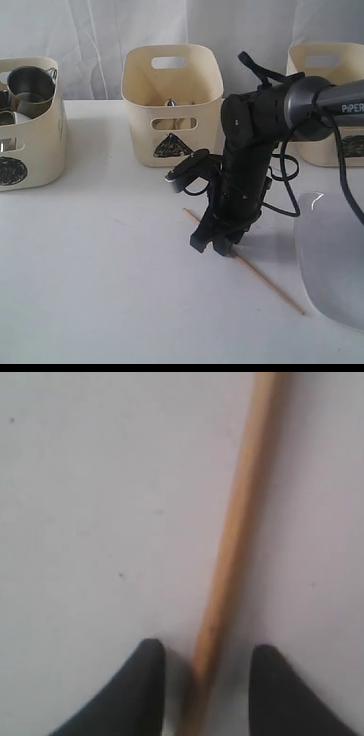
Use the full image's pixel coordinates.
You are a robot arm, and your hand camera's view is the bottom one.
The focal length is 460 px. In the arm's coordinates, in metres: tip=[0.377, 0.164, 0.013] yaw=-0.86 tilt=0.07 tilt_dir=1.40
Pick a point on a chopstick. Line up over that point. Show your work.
Chopstick: pixel (235, 541)
Where the gripper would land: (208, 686)
Offset right in the image ≈ 0.006 m
Offset up in the image ≈ 0.040 m
Image right, in the arm's axes = (cos(yaw), sin(yaw)) = (cos(-0.86), sin(-0.86)) = (0.652, -0.758)
Image up, in the arm's axes = (-sin(yaw), cos(yaw)) = (0.758, 0.652)
Move = offset right × image right + offset up × image up = 0.006 × (0.652, -0.758) + 0.040 × (0.758, 0.652) = (0.034, 0.022) m
New position = tip + move = (0.377, 0.164) + (0.034, 0.022) = (0.411, 0.186) m
Distance to move = √(0.034² + 0.022²) = 0.040 m
Lined up before the move (within 0.02 m)? 0.040 ≥ 0.02, so no
